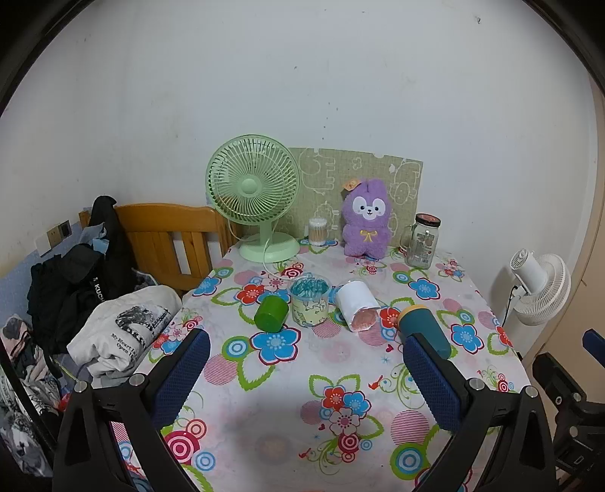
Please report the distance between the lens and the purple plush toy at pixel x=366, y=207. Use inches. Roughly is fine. Approximately 24 in.
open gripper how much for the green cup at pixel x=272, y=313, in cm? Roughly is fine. Around 5 cm across.
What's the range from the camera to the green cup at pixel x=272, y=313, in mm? I'd say 383 mm.
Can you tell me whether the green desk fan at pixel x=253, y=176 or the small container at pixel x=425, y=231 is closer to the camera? It looks like the green desk fan is nearer.
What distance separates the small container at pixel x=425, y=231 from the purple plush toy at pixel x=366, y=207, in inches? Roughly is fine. About 7 in apart.
